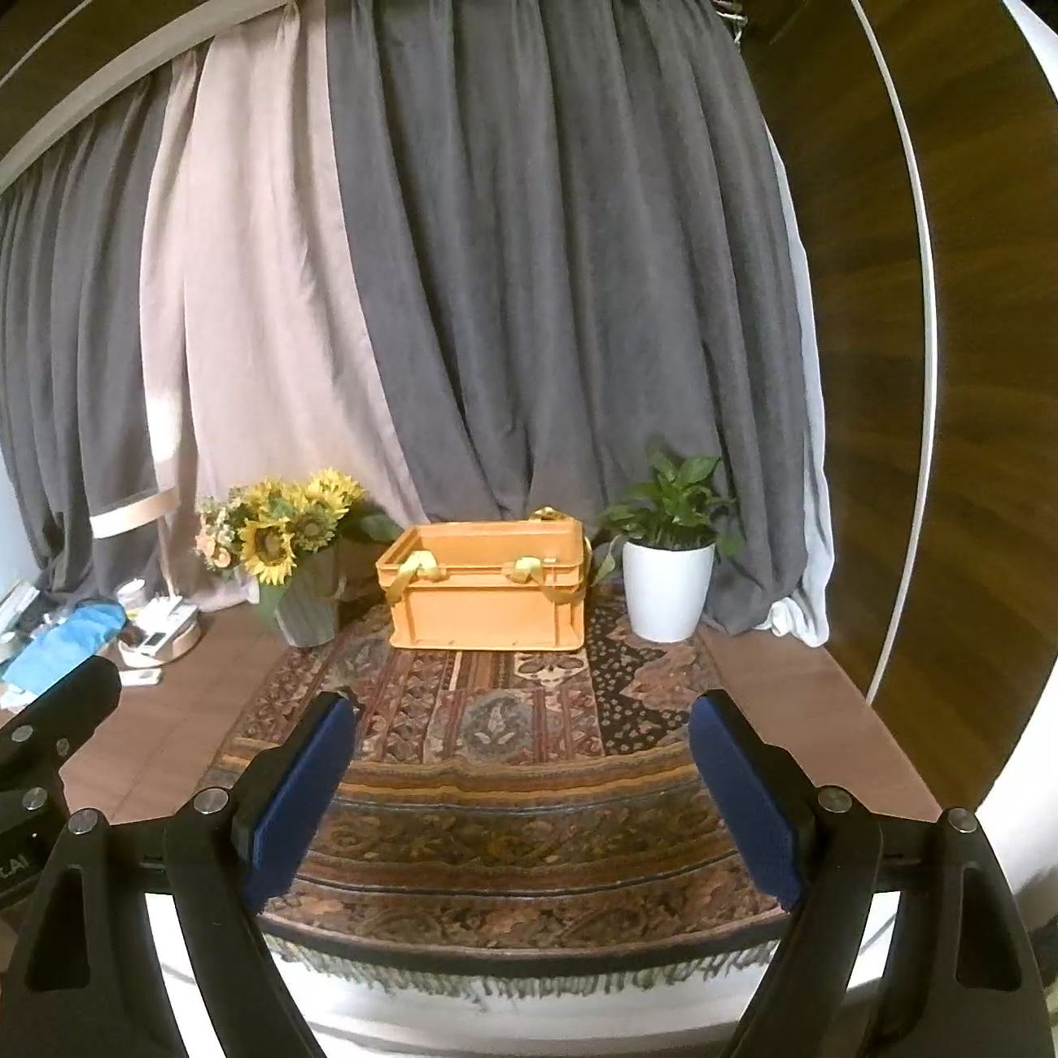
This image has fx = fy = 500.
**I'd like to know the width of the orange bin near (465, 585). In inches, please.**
Somewhere near 11 in.

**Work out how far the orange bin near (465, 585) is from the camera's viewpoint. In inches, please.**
Roughly 28 in.

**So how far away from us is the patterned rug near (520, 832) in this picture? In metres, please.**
The patterned rug near (520, 832) sits about 0.43 m away.

